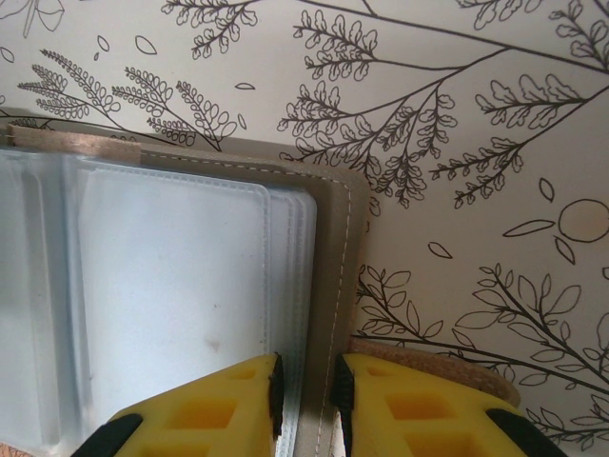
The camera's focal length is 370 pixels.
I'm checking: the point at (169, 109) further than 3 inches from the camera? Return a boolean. true
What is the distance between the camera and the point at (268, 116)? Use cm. 8.7 centimeters
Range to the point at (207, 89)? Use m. 0.090 meters
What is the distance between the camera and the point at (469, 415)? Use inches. 2.4 inches
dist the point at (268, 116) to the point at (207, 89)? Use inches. 0.7 inches
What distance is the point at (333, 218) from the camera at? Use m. 0.083 meters
